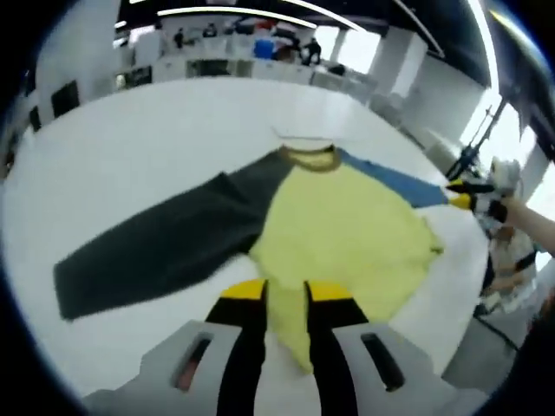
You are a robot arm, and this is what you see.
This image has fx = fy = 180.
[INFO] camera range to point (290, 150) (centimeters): 35.2
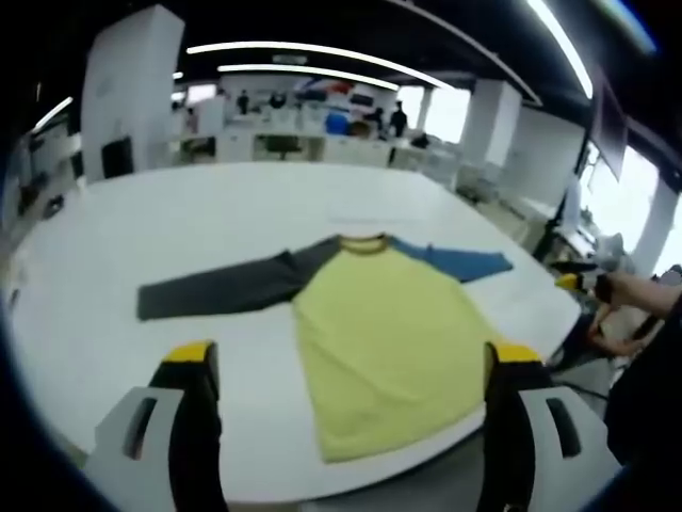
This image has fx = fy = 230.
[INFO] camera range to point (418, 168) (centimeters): 227.6
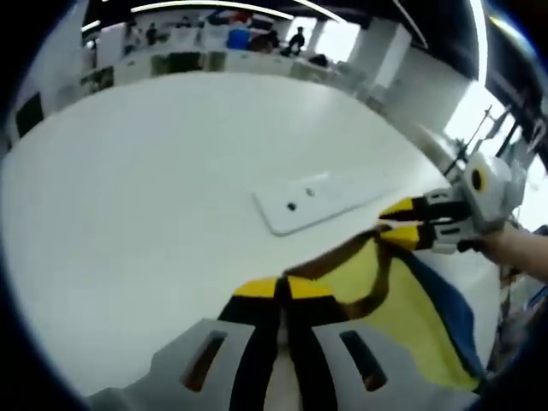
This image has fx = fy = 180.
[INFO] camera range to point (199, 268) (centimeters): 12.6
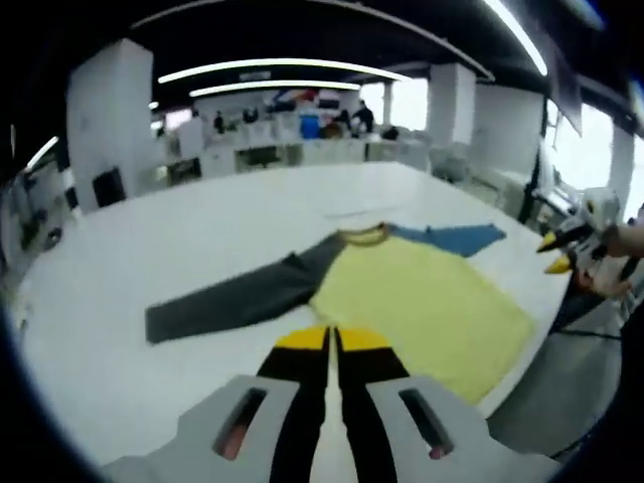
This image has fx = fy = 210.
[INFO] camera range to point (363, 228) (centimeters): 54.5
